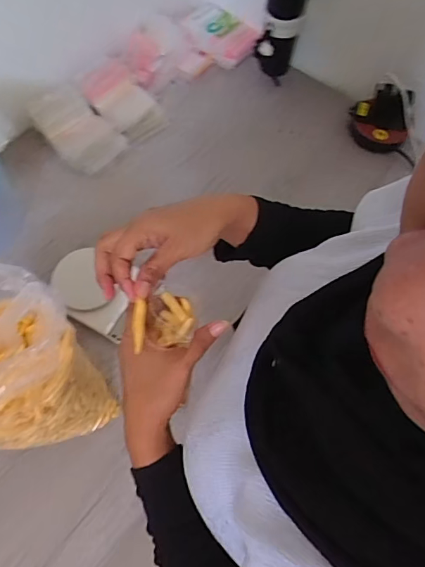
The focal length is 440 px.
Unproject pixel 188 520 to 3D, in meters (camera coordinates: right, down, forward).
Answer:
(-0.021, 0.200, 0.380)

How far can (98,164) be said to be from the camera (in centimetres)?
88.4

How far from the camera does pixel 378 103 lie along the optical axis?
2.889 ft

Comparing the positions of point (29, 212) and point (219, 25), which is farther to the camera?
point (219, 25)

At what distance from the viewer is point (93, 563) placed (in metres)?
0.641

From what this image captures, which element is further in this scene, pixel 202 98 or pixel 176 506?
pixel 202 98

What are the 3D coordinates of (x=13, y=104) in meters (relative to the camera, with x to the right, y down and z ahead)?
(-0.378, -0.340, 0.817)

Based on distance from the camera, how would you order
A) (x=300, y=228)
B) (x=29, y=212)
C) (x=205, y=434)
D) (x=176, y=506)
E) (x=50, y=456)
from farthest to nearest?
(x=29, y=212) → (x=50, y=456) → (x=300, y=228) → (x=176, y=506) → (x=205, y=434)

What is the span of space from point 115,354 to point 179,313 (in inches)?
14.31

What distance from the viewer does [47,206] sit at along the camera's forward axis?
2.872ft

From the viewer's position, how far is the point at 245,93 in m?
1.007

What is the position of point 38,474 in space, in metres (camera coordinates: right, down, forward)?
(-0.266, 0.291, 0.679)

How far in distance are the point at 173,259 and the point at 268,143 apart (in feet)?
2.130

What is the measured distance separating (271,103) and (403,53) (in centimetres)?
28.6

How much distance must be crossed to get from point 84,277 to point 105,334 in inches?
4.07

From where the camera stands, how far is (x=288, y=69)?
1.010 m

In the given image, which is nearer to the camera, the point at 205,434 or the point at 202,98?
the point at 205,434

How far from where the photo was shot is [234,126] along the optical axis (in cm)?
98.5

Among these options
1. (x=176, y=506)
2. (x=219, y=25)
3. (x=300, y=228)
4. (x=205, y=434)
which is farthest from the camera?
(x=219, y=25)

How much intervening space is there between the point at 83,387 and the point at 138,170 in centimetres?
48.1

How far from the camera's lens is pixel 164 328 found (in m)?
0.440

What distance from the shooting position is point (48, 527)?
2.132 feet

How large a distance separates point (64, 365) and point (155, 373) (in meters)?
0.143
